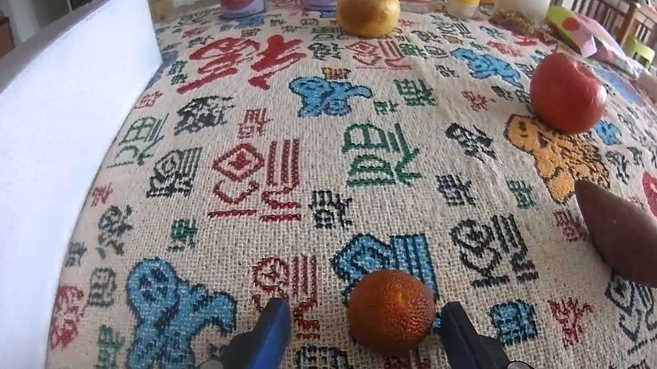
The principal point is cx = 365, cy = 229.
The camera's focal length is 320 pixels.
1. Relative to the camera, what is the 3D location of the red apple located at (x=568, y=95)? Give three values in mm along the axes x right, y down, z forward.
(148, -94, 180)
